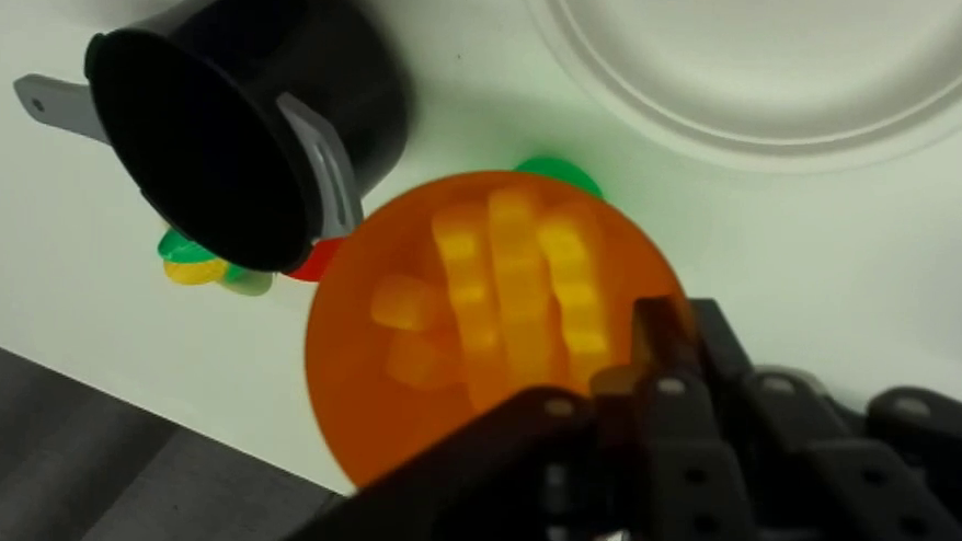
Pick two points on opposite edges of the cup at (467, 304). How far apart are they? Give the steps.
Real size ~ 7.9 cm
Opposite edges: (306, 371), (643, 232)
Size in pixels = sqrt((643 - 306)**2 + (371 - 232)**2) = 365 px
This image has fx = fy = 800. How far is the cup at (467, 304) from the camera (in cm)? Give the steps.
Depth = focal length * real size / size in pixels = 800 * 7.9 / 365 = 17.3 cm
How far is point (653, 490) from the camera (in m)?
0.096
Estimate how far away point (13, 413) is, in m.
0.990
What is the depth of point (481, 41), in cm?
33.6
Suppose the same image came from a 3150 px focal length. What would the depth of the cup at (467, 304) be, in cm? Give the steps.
Depth = focal length * real size / size in pixels = 3150 * 7.9 / 365 = 68.2 cm
